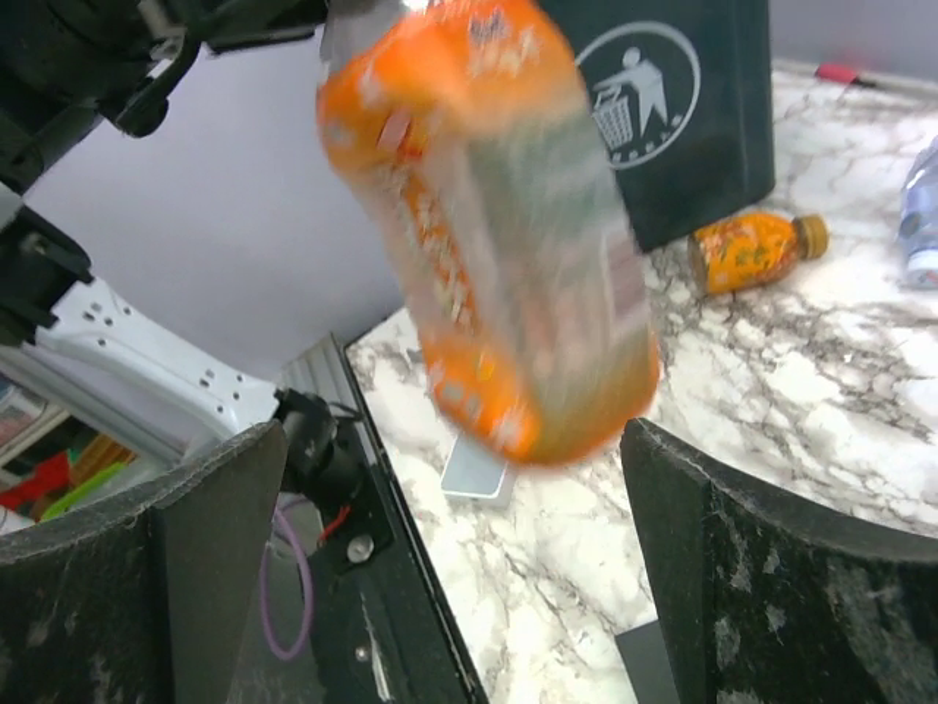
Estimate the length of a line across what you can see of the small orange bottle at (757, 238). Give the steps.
True size ≈ 6.5 cm
Opposite edges: (751, 214), (768, 281)
Size in pixels = √((768 - 751)² + (281 - 214)²) = 69 px
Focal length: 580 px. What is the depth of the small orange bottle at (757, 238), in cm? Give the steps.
Distance = focal length × true size / size in pixels = 580 × 6.5 / 69 = 54.6 cm
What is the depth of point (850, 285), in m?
0.515
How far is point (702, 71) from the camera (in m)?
0.504
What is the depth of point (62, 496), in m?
1.922
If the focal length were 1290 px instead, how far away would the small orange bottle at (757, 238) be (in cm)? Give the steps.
Distance = focal length × true size / size in pixels = 1290 × 6.5 / 69 = 121.5 cm
